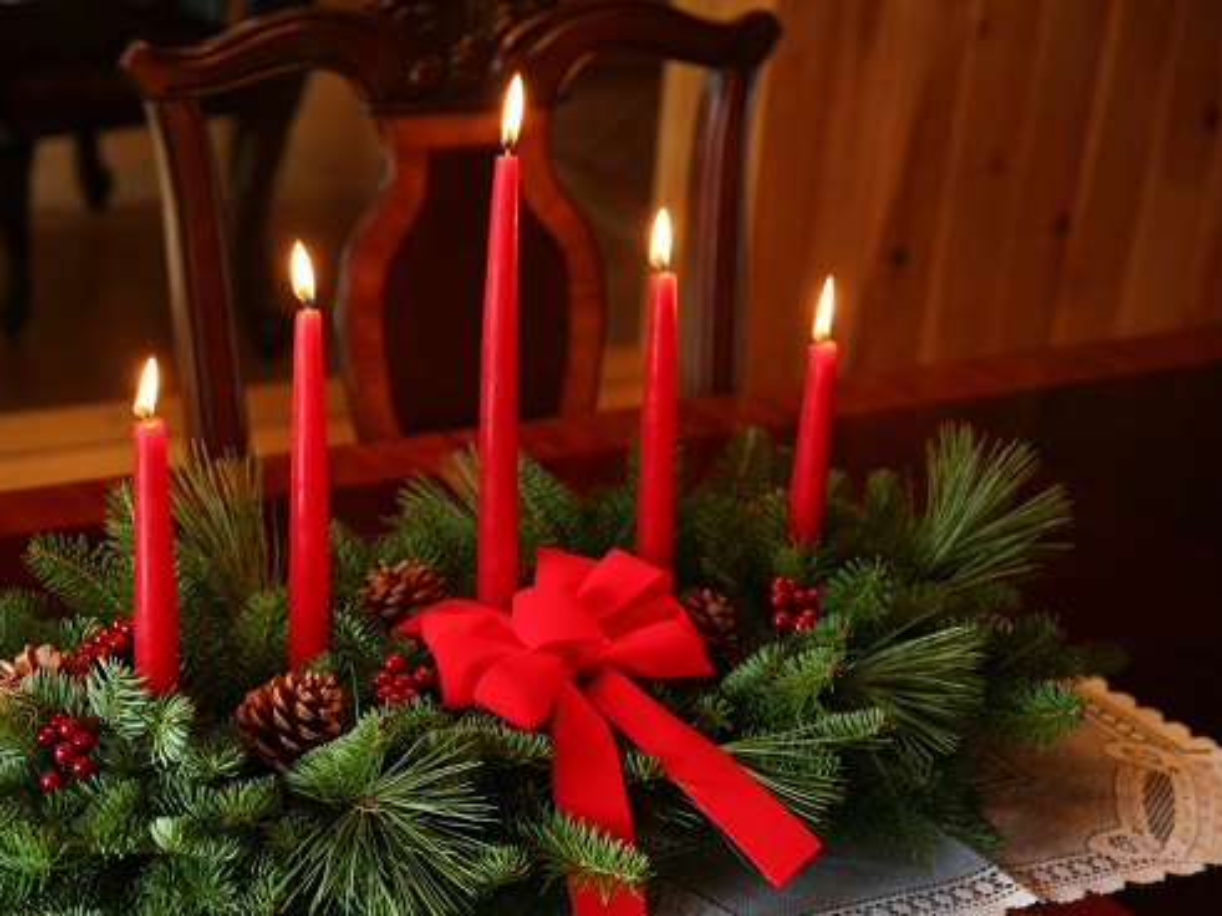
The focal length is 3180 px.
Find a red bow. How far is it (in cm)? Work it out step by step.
Pixel: (596, 688)
Edges: (516, 593), (775, 882)
Size in pixels = sqrt((775 - 516)^2 + (882 - 593)^2) = 388 px
Physical size ≈ 20.4 cm
Distance = focal length * physical size / size in pixels = 3180 * 20.4 / 388 = 167.2 cm
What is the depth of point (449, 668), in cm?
165.9
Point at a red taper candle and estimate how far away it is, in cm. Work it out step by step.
Pixel: (501, 377)
Edges: (496, 606), (516, 78)
Size in pixels = sqrt((516 - 496)^2 + (606 - 78)^2) = 528 px
Physical size ≈ 28.0 cm
Distance = focal length * physical size / size in pixels = 3180 * 28.0 / 528 = 168.6 cm
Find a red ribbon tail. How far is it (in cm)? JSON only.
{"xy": [601, 810], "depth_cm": 162.5}
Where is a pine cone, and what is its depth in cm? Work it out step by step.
Pixel: (292, 715)
Edges: (247, 740), (339, 688)
Size in pixels = sqrt((339 - 247)^2 + (740 - 688)^2) = 106 px
Physical size ≈ 5.4 cm
Distance = focal length * physical size / size in pixels = 3180 * 5.4 / 106 = 162.0 cm
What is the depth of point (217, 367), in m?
2.474
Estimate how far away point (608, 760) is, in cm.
164.0
